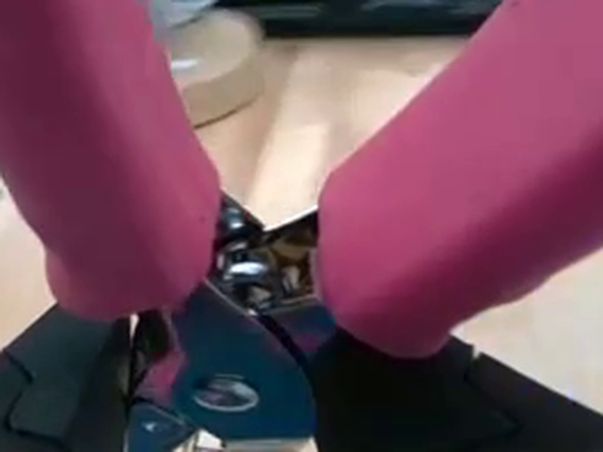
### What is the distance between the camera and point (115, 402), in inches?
approximately 3.2 in

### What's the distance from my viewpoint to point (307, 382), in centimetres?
approximately 9.6 cm

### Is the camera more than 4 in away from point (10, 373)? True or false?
false

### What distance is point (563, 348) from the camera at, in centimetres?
approximately 33.8 cm

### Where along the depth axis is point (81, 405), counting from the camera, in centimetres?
approximately 6.3 cm

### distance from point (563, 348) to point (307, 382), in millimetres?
approximately 265 mm

